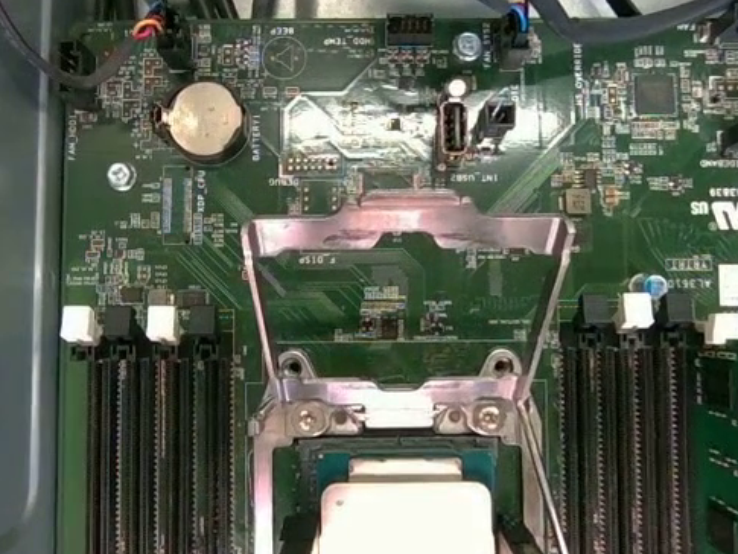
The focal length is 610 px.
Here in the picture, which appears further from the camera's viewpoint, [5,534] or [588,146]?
[588,146]

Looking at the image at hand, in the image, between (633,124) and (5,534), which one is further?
(633,124)

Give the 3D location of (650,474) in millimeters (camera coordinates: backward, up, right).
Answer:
(-154, -51, 73)

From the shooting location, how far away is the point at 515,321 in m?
0.162

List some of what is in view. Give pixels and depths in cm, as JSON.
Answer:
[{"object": "motherboard", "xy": [620, 221], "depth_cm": 16.4}, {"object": "load plate", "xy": [403, 235], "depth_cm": 16.3}]

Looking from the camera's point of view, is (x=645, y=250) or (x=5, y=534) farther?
(x=645, y=250)

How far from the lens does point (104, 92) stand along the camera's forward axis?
0.166 m

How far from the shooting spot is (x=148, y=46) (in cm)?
16.7

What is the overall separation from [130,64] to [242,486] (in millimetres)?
118

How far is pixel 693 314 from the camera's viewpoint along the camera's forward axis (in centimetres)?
14.4

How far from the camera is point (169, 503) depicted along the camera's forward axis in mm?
155

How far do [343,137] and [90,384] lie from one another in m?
0.093

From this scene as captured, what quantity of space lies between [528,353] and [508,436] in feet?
0.073

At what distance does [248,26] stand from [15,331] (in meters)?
0.100

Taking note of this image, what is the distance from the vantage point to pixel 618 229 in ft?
0.537

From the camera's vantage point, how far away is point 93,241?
163 millimetres

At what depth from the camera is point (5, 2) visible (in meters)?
0.143

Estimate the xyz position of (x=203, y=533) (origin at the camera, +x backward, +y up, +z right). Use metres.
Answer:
(-0.156, -0.067, -0.043)
